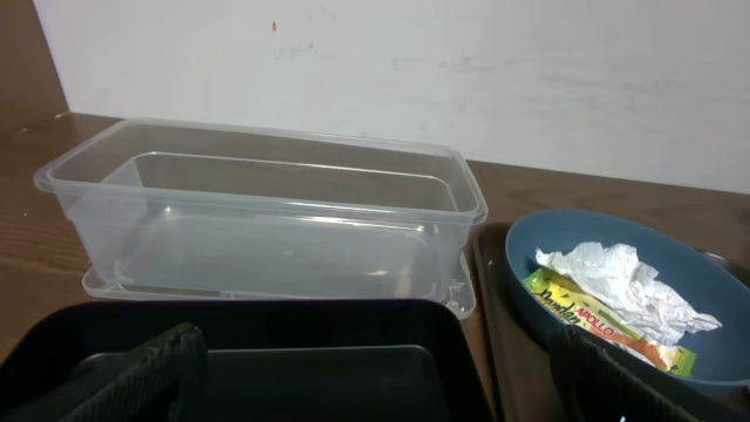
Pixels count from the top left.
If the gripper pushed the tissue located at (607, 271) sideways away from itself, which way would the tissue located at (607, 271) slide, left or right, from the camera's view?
right
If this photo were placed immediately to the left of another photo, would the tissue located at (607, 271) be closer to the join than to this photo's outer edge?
yes
